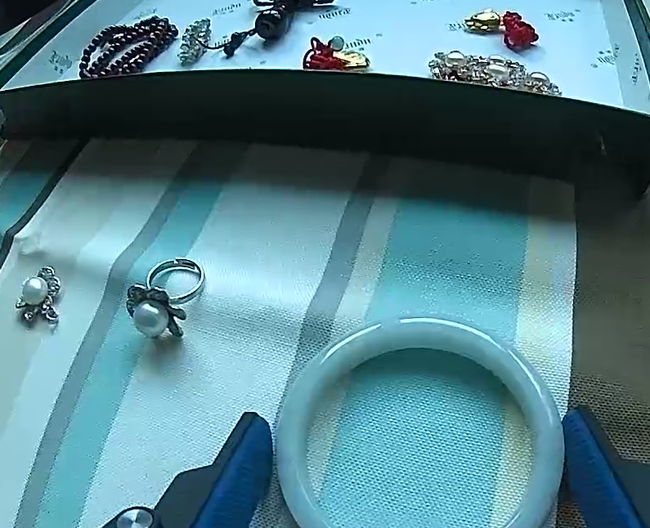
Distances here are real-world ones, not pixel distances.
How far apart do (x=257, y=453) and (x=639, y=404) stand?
100mm

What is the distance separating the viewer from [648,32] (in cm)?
16.1

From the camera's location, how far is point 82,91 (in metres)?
0.200

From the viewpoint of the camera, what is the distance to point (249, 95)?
0.177m

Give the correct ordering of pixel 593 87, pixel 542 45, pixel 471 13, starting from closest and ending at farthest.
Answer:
pixel 593 87, pixel 542 45, pixel 471 13

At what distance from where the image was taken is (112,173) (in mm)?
207

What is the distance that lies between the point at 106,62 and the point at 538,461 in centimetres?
29.6

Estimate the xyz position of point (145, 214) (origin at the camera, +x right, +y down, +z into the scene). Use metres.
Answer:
(-0.071, -0.020, 0.187)

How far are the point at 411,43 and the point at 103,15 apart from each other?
230 millimetres

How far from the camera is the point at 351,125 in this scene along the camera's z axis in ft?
0.579

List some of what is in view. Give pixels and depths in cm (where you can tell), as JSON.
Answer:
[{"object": "gold charm", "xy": [343, 56], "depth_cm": 21.7}, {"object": "dark red bead bracelet", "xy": [127, 45]}, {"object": "pale jade bangle", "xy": [420, 454]}, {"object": "dark green tray", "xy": [328, 117], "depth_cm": 17.6}, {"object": "black corded pendant", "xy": [283, 11], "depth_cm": 24.8}]

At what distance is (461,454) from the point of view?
4.52 inches

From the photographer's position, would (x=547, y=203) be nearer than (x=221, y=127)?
Yes

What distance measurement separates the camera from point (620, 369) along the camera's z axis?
118 millimetres

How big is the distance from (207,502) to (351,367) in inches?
2.24

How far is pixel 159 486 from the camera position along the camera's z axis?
12.3cm

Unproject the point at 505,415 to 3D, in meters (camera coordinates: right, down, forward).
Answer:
(0.046, 0.039, 0.119)

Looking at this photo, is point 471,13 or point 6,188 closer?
point 6,188
